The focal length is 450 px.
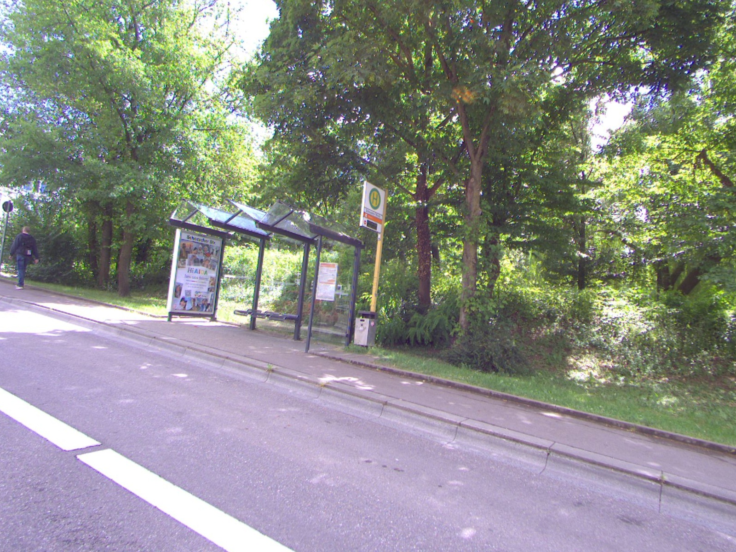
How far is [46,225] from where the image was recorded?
19.4 m

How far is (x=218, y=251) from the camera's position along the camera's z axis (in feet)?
41.0

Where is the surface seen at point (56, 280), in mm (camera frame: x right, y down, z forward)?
(-12678, 197, 19305)

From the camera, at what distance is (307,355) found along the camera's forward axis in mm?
8545

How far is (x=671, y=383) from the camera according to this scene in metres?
9.31

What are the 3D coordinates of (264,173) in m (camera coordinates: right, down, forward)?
(-7.38, -7.14, 33.47)

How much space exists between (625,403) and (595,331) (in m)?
4.78

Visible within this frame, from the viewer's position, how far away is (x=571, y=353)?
36.5 ft

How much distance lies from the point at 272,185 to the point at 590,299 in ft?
84.0

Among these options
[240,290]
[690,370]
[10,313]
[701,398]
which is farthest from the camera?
[240,290]

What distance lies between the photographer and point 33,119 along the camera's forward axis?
1531 cm

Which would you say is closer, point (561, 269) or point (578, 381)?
point (578, 381)

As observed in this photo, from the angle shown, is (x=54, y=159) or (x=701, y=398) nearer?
(x=701, y=398)

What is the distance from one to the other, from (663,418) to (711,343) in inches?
229

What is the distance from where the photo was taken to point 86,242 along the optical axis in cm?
2102

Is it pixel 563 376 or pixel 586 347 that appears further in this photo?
pixel 586 347

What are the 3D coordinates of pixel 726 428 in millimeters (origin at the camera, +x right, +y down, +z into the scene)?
(5066, 2079, 6090)

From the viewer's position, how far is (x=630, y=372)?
9.88 metres

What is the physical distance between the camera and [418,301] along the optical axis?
15.3 meters

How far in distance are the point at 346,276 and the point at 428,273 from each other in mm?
4356

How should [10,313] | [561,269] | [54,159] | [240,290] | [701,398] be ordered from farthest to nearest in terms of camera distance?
[561,269] → [240,290] → [54,159] → [10,313] → [701,398]

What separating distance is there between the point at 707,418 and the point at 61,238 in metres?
22.7

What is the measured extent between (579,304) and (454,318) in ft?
13.0
